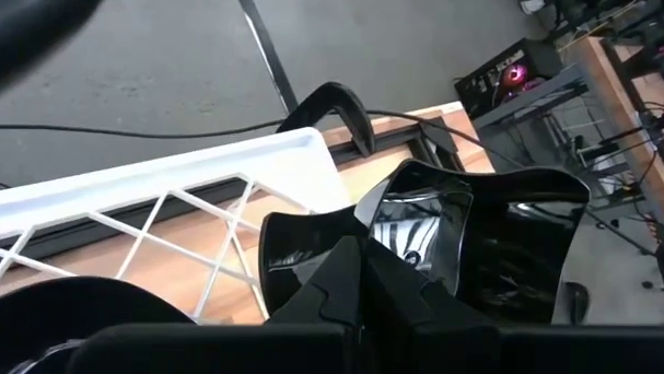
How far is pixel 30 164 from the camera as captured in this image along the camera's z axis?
0.972 m

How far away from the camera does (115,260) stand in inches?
10.45

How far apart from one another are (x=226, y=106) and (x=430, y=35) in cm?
165.5

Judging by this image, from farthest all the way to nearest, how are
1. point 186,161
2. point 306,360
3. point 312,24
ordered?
point 312,24 > point 186,161 > point 306,360

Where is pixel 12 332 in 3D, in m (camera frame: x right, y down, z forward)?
(-0.089, 0.041, 0.096)

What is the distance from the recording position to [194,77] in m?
1.351

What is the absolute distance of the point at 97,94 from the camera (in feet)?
3.712

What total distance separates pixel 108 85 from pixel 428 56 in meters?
1.857

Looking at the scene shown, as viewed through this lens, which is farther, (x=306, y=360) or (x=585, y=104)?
(x=585, y=104)

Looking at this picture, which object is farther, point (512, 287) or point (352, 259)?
point (512, 287)

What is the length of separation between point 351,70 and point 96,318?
187.7 cm

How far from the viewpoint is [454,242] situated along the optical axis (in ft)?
0.441

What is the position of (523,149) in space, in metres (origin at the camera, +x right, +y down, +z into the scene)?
(1.122, -0.221, 2.086)

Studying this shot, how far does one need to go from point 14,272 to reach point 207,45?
4.566ft

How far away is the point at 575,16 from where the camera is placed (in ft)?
10.640

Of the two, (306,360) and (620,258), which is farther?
(620,258)

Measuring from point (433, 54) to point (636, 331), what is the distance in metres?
2.579

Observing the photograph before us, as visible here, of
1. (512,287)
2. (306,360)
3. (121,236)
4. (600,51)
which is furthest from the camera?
(600,51)

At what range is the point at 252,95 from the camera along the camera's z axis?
4.820ft

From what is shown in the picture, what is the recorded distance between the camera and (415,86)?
212.2 centimetres

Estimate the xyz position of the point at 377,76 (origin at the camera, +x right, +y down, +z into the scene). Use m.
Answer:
(0.252, -0.612, 1.968)

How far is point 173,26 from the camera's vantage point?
4.521ft

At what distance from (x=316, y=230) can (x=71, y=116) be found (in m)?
1.238
